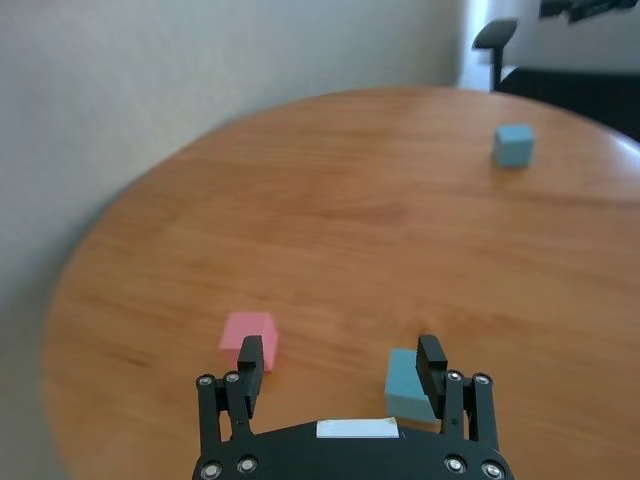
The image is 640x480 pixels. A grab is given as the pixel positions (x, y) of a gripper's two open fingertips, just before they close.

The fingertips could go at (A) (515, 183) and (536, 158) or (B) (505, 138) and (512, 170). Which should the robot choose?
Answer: B

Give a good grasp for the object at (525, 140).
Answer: [[483, 155], [538, 151]]

